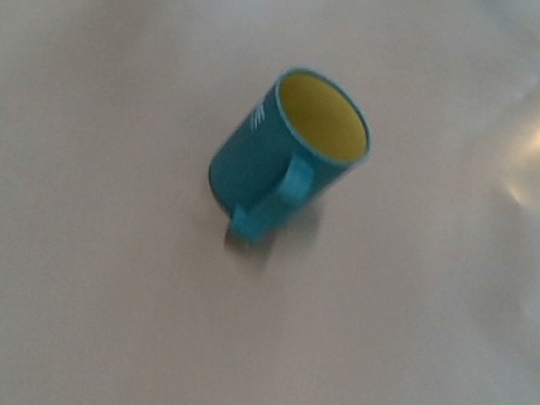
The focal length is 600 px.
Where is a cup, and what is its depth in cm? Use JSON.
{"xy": [290, 150], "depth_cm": 38.1}
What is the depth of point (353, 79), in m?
0.655
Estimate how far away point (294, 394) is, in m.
0.395
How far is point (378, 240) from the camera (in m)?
0.531
